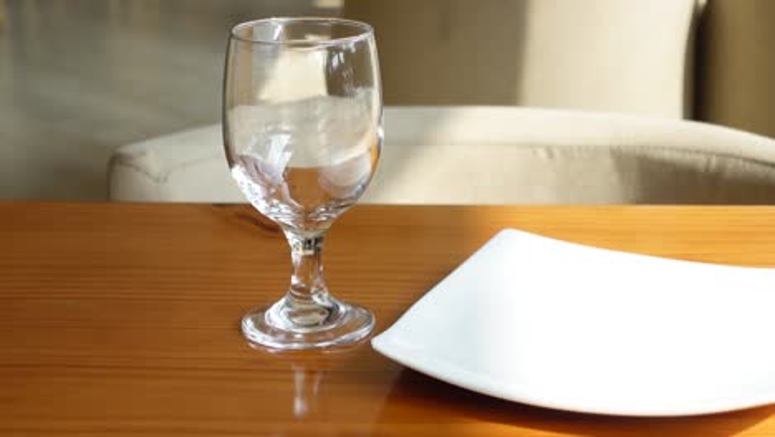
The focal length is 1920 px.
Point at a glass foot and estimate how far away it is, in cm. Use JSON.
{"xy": [307, 325], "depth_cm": 96.9}
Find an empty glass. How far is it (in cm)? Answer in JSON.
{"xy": [303, 154], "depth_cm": 94.1}
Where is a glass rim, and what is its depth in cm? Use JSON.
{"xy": [328, 42], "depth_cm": 92.4}
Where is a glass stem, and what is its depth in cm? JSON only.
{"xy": [307, 268], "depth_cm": 98.0}
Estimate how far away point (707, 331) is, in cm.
95.3
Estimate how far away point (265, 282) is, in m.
1.03
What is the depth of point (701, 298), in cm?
99.5
